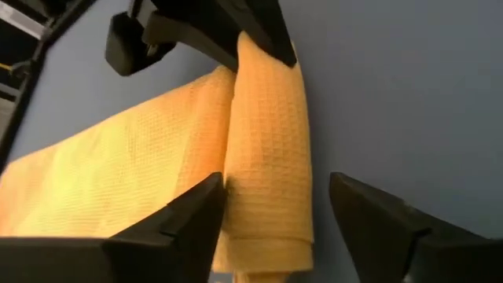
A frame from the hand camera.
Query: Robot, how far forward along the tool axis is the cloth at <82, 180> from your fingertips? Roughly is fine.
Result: 12 centimeters or so.
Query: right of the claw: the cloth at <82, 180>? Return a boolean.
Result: False
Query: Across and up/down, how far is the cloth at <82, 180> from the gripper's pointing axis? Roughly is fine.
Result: You'd move 18 centimeters left and 6 centimeters down.
